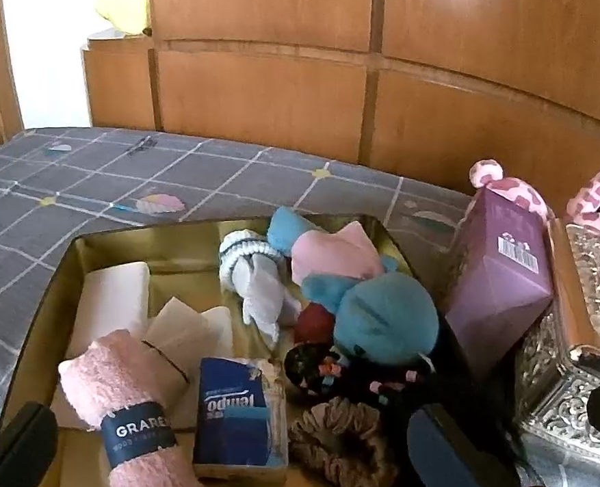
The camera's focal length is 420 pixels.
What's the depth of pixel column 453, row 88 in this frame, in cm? 53 cm
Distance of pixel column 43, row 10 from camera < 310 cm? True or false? true
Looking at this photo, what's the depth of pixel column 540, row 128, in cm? 50 cm
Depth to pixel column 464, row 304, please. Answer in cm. 27 cm
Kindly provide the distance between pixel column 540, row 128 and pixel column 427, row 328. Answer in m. 0.42 m
